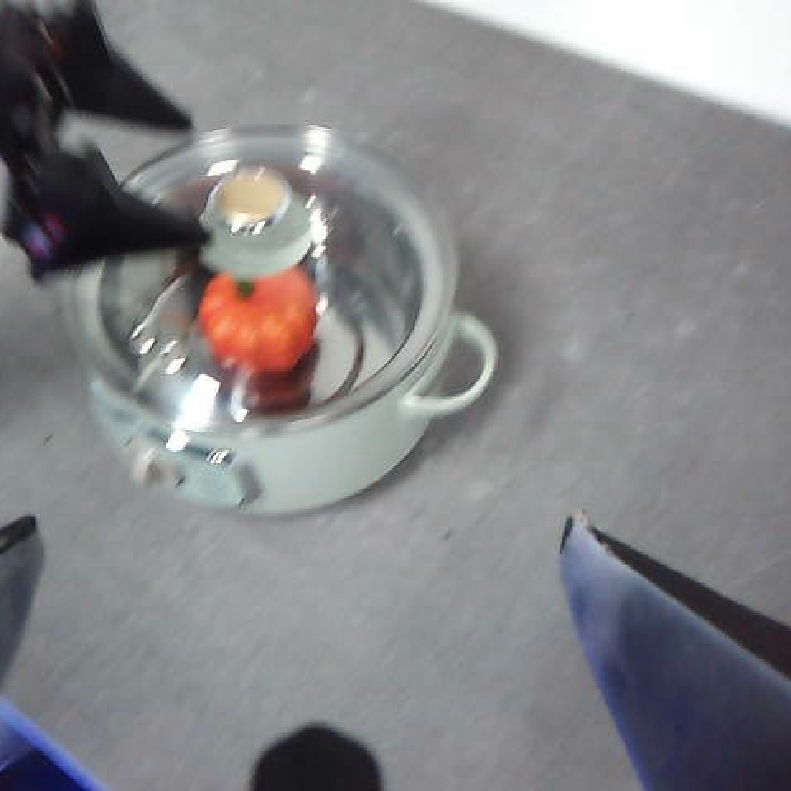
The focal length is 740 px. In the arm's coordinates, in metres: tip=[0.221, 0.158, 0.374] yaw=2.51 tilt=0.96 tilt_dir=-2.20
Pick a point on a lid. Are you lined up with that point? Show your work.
Lid: pixel (374, 251)
Where the gripper would land if lowered straight down: (302, 781)
Offset right in the picture ≈ 0.050 m
Offset up in the picture ≈ 0.323 m
Picture right, in the arm's axes = (cos(yaw), sin(yaw)) = (cos(2.51), sin(2.51)) = (-0.807, 0.590)
Picture up, in the arm's axes = (-sin(yaw), cos(yaw)) = (-0.590, -0.807)
Move = offset right × picture right + offset up × picture up = 0.050 × (-0.807, 0.590) + 0.323 × (-0.590, -0.807) = (-0.231, -0.231) m
Goal = tip + move = (0.221, 0.158) + (-0.231, -0.231) = (-0.010, -0.073) m
Length of the move = √((-0.231)² + (-0.231)²) = 0.327 m
Lined up (within 0.02 m)? 0.327 ≥ 0.02, so no
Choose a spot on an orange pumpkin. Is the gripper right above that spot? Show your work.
Orange pumpkin: pixel (261, 322)
Where the gripper would land if lowered straight down: (302, 781)
Offset right in the picture ≈ -0.028 m
Offset up in the picture ≈ 0.248 m
Picture right, in the arm's axes = (cos(yaw), sin(yaw)) = (cos(2.51), sin(2.51)) = (-0.807, 0.590)
Picture up, in the arm's axes = (-sin(yaw), cos(yaw)) = (-0.590, -0.807)
Move = offset right × picture right + offset up × picture up = -0.028 × (-0.807, 0.590) + 0.248 × (-0.590, -0.807) = (-0.124, -0.217) m
Goal = tip + move = (0.221, 0.158) + (-0.124, -0.217) = (0.097, -0.059) m
Length of the move = √((-0.124)² + (-0.217)²) = 0.250 m
Lined up (within 0.02 m)? 0.250 ≥ 0.02, so no
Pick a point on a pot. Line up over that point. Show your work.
Pot: pixel (210, 432)
Where the gripper would land if lowered straight down: (302, 781)
Offset right in the picture ≈ -0.051 m
Offset up in the picture ≈ 0.151 m
Picture right, in the arm's axes = (cos(yaw), sin(yaw)) = (cos(2.51), sin(2.51)) = (-0.807, 0.590)
Picture up, in the arm's axes = (-sin(yaw), cos(yaw)) = (-0.590, -0.807)
Move = offset right × picture right + offset up × picture up = -0.051 × (-0.807, 0.590) + 0.151 × (-0.590, -0.807) = (-0.048, -0.152) m
Goal = tip + move = (0.221, 0.158) + (-0.048, -0.152) = (0.173, 0.006) m
Length of the move = √((-0.048)² + (-0.152)²) = 0.159 m
Lined up to begin with (within 0.02 m)? 0.159 ≥ 0.02, so no
